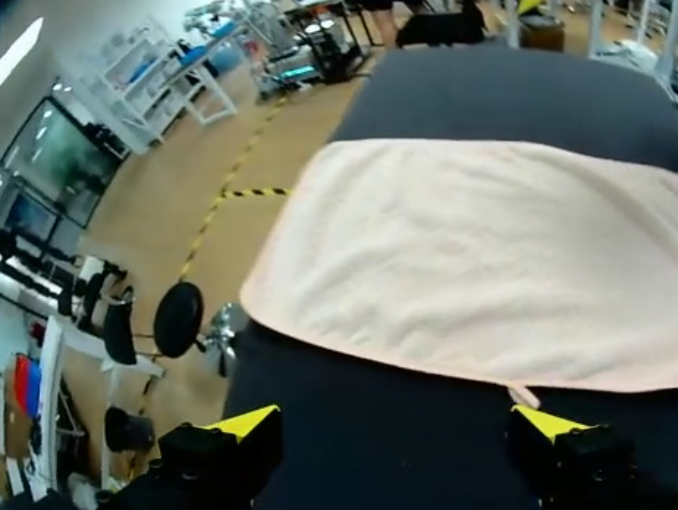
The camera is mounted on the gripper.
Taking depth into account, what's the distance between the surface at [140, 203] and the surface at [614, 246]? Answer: The distance is about 312 centimeters.
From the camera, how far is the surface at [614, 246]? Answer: Depth: 25 centimeters.
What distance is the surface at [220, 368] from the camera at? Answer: 121 centimeters.
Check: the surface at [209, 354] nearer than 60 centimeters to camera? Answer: No.
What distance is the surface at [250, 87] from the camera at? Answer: It's about 264 centimeters away.
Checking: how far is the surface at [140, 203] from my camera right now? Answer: Depth: 244 centimeters.
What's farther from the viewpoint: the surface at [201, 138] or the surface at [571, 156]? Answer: Farther: the surface at [201, 138]
